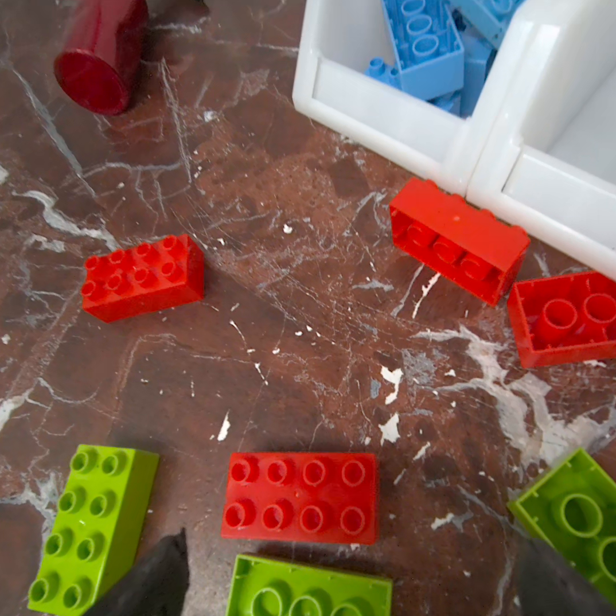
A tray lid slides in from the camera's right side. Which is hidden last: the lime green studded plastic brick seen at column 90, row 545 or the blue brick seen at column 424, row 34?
the lime green studded plastic brick

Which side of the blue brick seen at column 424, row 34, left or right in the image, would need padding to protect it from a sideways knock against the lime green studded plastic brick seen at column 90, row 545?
left

